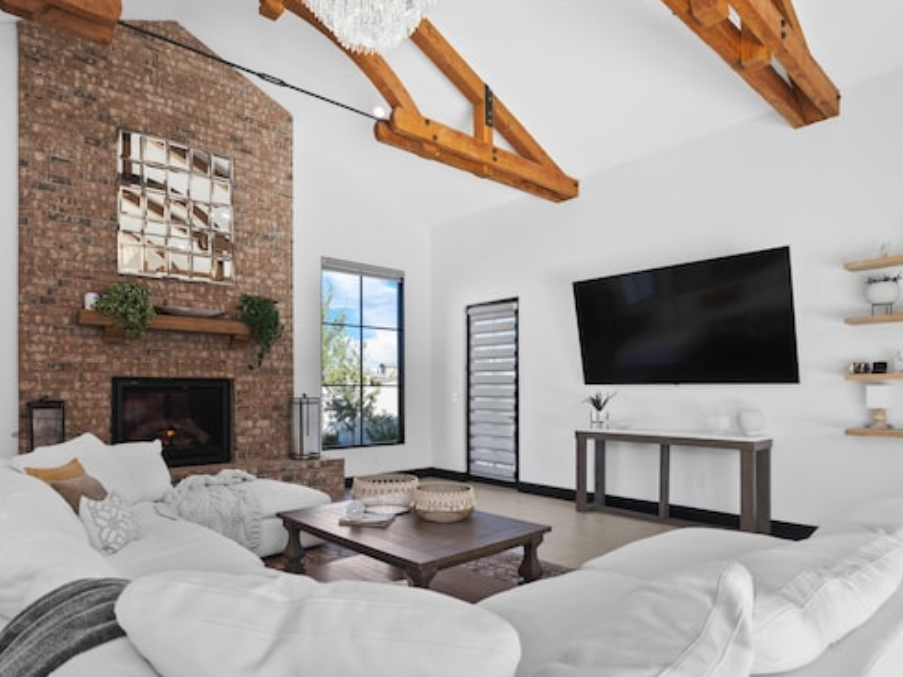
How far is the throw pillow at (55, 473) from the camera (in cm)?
318.3
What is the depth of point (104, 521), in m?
2.770
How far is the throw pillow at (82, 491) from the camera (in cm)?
303.6
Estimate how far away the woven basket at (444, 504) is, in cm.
320.3
